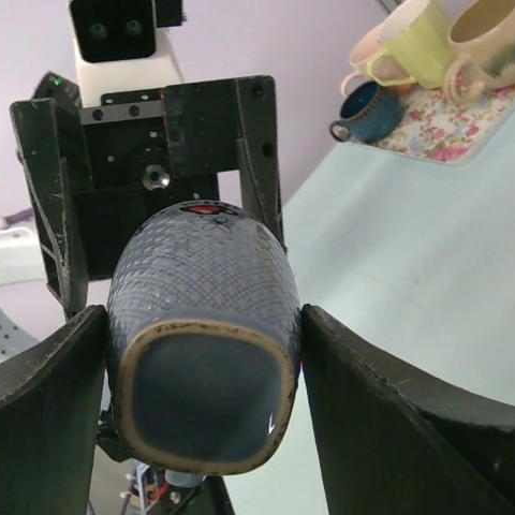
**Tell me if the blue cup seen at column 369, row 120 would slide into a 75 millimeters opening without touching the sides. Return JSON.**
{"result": false}

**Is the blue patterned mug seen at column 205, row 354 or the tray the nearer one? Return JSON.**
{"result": "blue patterned mug"}

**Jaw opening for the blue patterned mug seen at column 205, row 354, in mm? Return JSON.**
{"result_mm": 49}

